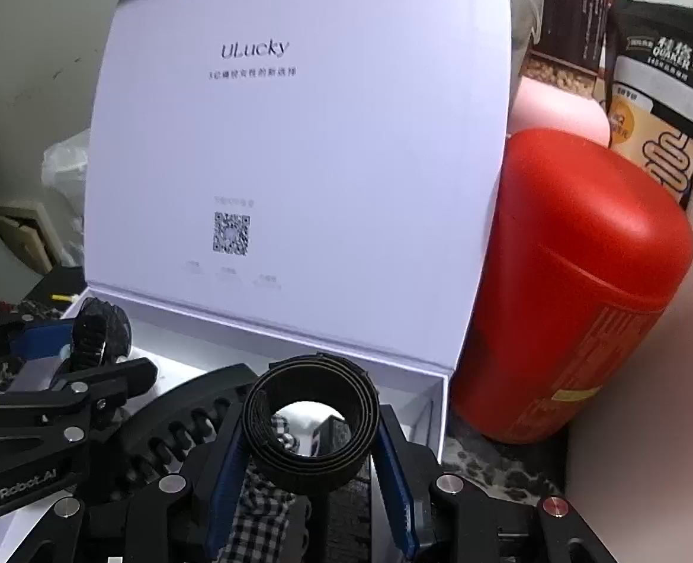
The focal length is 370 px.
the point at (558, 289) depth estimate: 119 mm
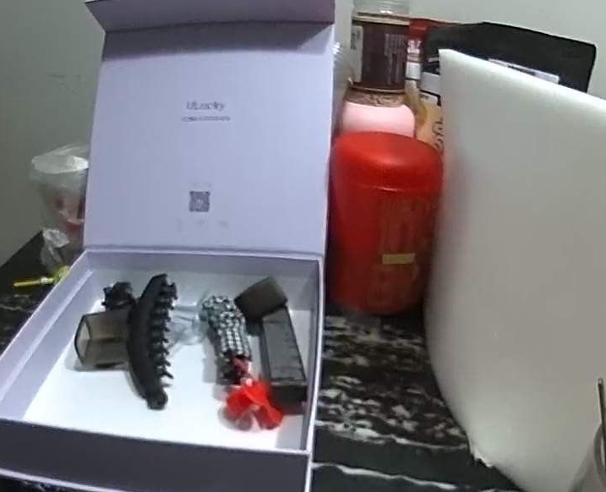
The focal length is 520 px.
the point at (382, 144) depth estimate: 447 mm
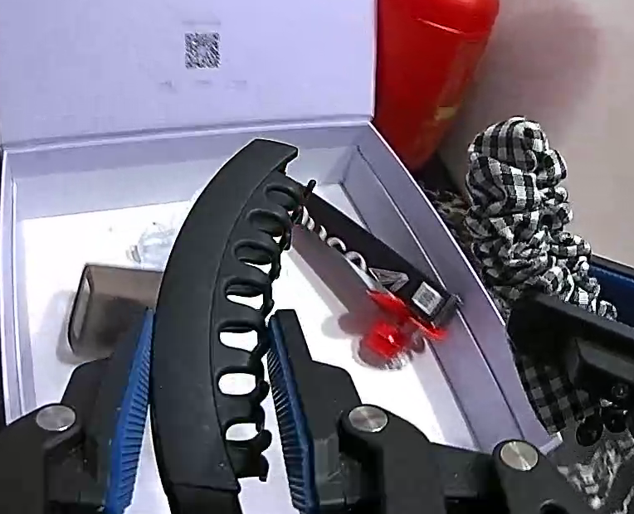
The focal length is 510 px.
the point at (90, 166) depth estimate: 254 mm
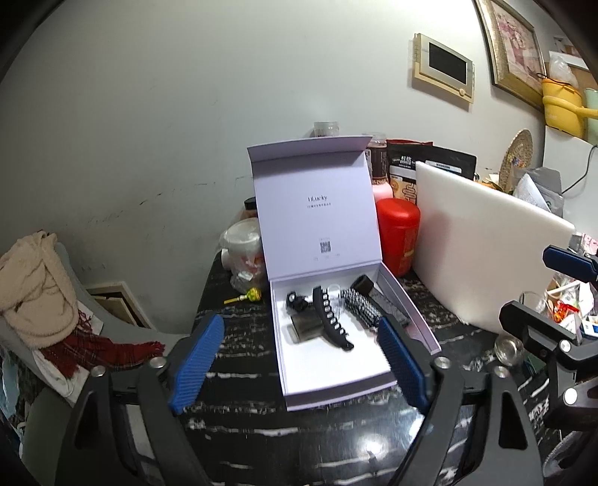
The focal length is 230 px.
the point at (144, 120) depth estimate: 434 mm
